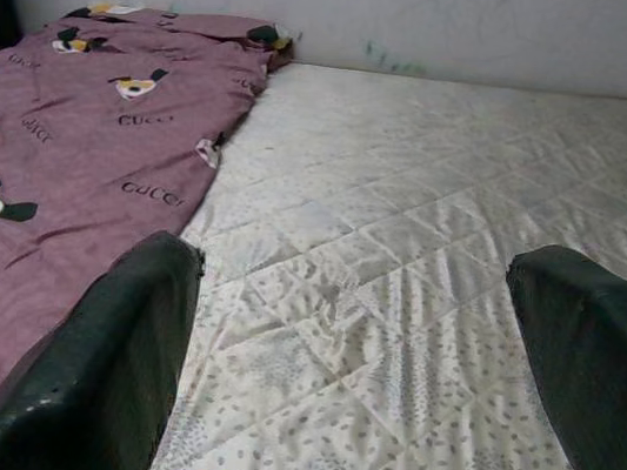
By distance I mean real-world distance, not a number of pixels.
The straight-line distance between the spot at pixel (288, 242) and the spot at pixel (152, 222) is 19.2 cm.
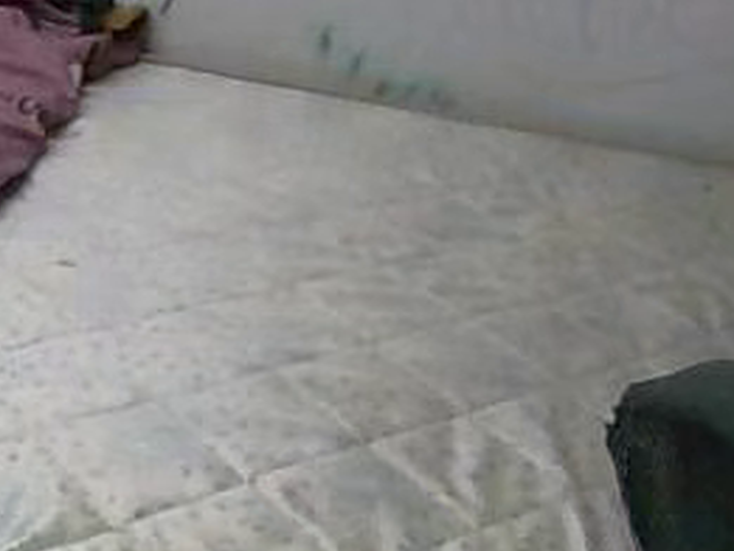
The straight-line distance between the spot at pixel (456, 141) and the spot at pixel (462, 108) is 9.5 cm.
